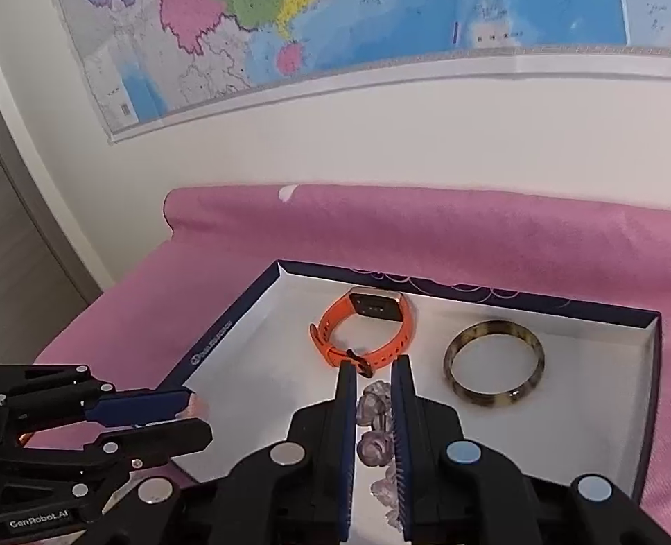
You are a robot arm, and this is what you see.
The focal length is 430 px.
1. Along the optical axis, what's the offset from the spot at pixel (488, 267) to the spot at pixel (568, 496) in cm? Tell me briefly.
Looks like -26.5 cm.
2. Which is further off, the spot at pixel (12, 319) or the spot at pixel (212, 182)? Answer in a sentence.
That's the spot at pixel (12, 319).
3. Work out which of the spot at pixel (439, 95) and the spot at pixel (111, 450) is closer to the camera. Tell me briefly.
the spot at pixel (111, 450)
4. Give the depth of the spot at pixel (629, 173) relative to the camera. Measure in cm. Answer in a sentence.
Its depth is about 23.6 cm.
